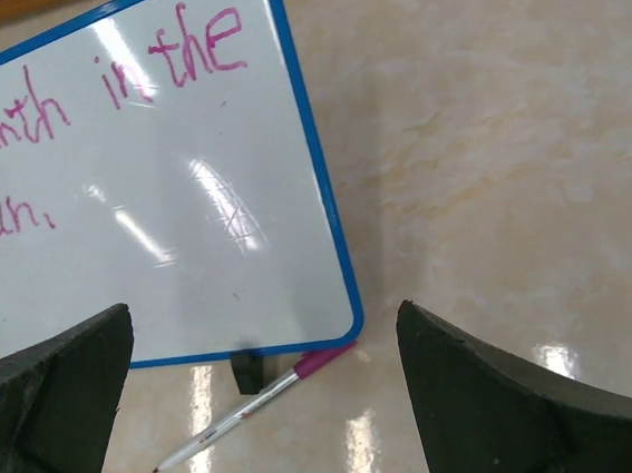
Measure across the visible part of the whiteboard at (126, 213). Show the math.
Physical size ≈ 21.0 cm
Edges: (76, 17), (165, 362)
Apparent size = √((165 - 76)² + (362 - 17)²) = 356 px
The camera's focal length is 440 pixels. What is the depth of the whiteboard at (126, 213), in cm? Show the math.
Distance from the camera = focal length · physical size / apparent size = 440 · 21.0 / 356 = 26.0 cm
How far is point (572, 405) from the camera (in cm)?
6.9
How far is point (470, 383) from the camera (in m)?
0.096
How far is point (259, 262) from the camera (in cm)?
24.9
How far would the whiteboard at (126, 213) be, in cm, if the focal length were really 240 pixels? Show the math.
Distance from the camera = focal length · physical size / apparent size = 240 · 21.0 / 356 = 14.2 cm
